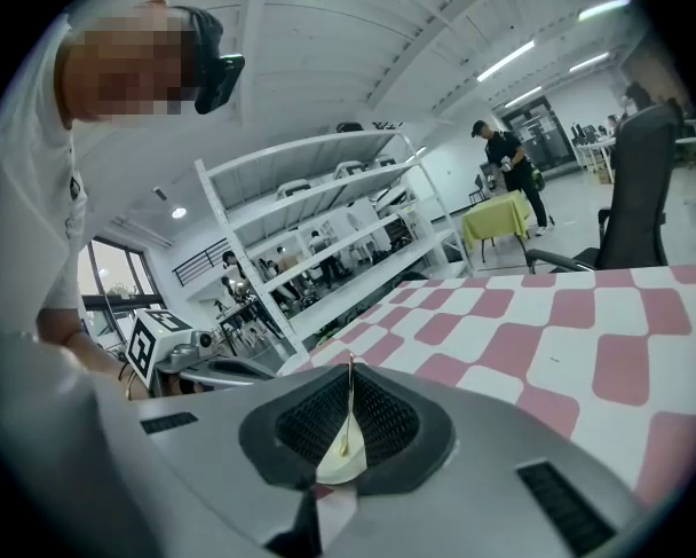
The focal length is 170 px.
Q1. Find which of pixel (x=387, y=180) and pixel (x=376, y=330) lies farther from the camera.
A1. pixel (x=387, y=180)

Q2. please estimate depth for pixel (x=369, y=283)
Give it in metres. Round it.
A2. 1.4 m

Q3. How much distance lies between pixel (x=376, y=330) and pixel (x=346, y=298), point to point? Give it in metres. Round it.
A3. 0.9 m

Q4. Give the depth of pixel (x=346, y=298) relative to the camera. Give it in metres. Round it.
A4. 1.3 m

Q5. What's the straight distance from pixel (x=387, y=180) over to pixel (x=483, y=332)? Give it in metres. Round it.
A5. 2.0 m

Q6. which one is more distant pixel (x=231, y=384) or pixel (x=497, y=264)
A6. pixel (x=497, y=264)

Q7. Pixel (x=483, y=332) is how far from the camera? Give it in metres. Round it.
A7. 0.2 m

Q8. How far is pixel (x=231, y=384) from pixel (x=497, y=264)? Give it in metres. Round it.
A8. 2.5 m

